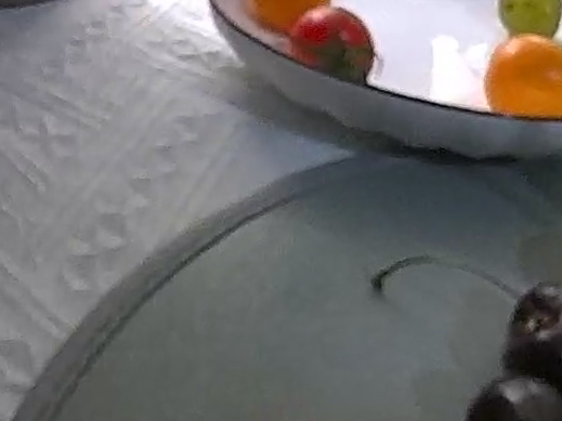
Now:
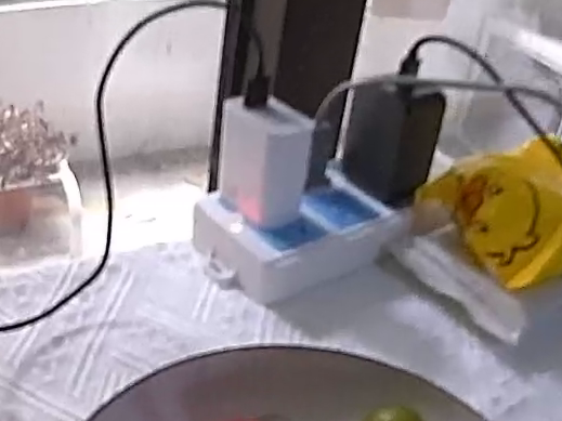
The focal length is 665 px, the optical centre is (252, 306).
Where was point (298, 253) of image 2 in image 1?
out of view
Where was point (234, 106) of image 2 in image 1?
out of view
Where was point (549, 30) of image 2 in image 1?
out of view
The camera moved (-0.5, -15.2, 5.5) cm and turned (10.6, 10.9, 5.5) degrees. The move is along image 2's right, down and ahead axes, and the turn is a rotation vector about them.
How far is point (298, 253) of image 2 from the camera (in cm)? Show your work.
Same point in image 1: out of view, so can't triangulate
Depth ≈ 33.4 cm
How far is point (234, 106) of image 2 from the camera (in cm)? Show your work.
Same point in image 1: out of view, so can't triangulate
Depth ≈ 33.1 cm
